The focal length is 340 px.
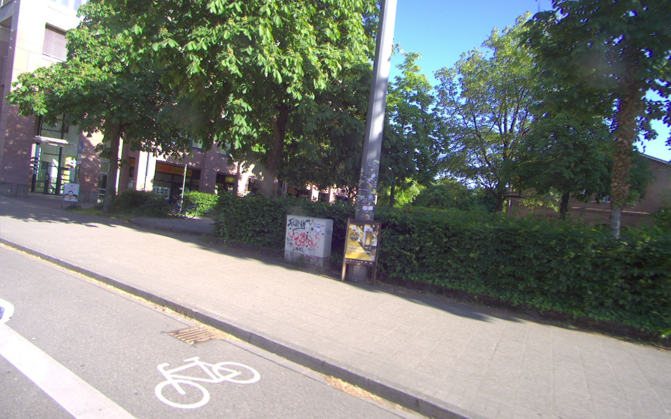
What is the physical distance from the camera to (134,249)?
27.3ft

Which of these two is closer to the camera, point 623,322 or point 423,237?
point 623,322

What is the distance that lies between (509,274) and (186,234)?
1014 cm

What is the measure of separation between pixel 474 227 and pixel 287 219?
14.1 feet

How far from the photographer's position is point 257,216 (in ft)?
31.3

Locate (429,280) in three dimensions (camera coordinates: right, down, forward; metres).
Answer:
(1.87, 1.21, 6.97)

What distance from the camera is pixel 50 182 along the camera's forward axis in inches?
1044

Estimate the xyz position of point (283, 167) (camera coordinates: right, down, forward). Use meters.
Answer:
(-2.13, -1.96, 13.63)

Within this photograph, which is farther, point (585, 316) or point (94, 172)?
point (94, 172)

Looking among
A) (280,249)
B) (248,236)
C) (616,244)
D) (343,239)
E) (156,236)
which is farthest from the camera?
(156,236)

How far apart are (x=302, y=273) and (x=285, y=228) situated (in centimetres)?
200

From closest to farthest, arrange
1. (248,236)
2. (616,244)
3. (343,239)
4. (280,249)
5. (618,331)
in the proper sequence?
1. (618,331)
2. (616,244)
3. (343,239)
4. (280,249)
5. (248,236)

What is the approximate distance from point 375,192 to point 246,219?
4336 mm

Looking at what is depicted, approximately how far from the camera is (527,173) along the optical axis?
53.0 feet

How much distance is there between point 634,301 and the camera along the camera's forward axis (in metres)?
5.48

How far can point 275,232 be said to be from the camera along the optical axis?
922cm

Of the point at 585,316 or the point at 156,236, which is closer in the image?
the point at 585,316

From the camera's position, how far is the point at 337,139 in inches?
386

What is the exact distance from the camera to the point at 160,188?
31.0m

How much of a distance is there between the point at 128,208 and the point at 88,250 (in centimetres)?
1088

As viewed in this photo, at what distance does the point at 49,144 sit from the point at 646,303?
32.5 m

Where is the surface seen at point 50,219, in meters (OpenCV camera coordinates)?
(-10.38, 0.01, 12.49)

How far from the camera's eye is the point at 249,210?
31.7 ft
